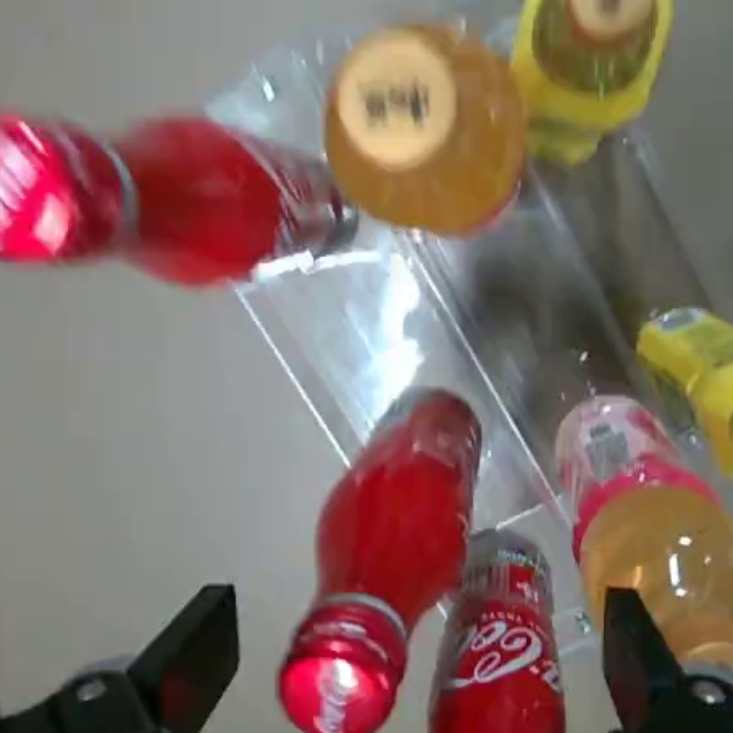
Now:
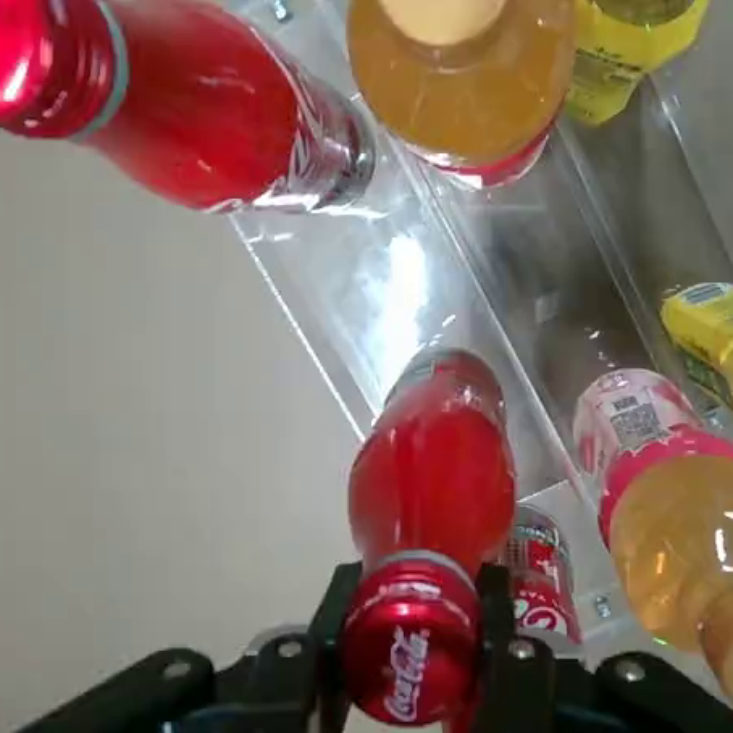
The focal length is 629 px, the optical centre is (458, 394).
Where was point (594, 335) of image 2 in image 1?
[583, 356]
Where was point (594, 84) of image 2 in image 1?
[561, 136]
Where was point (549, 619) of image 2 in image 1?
[525, 639]
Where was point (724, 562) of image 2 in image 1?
[677, 586]
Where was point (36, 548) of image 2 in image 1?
[48, 573]
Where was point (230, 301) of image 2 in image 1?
[229, 335]
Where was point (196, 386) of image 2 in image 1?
[198, 417]
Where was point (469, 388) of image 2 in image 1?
[438, 431]
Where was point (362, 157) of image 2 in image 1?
[346, 215]
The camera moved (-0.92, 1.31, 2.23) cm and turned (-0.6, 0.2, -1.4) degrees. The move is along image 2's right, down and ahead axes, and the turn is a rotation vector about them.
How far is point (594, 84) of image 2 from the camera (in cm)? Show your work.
Same point in image 1: (561, 136)
Lens distortion: small
Without the rotation = (561, 136) rotated by (0.6, -0.2, 1.4) degrees = (566, 131)
Shift in y = 131 - 84 = 47 px
Pixels from centre = 131 - 394 = -263 px
Depth = (focal length · move down - pixels from centre · move ahead) / shift = (629 · 1.31 - (-263) · 2.23) / 47 = (823.99 - (-586.49)) / 47 = 1410.48 / 47 = 30.0 cm
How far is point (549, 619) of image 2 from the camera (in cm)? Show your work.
Same point in image 1: (525, 639)
Lens distortion: small
Without the rotation = (525, 639) rotated by (0.6, -0.2, 1.4) degrees = (517, 633)
Shift in x = 517 - 549 = -32 px
Pixels from centre = 517 - 458 = 59 px
Depth = (focal length · move right - pixels from centre · move ahead) / shift = (629 · (-0.92) - 59 · 2.23) / (-32) = (-578.68 - 131.57) / (-32) = -710.25 / (-32) = 22.2 cm
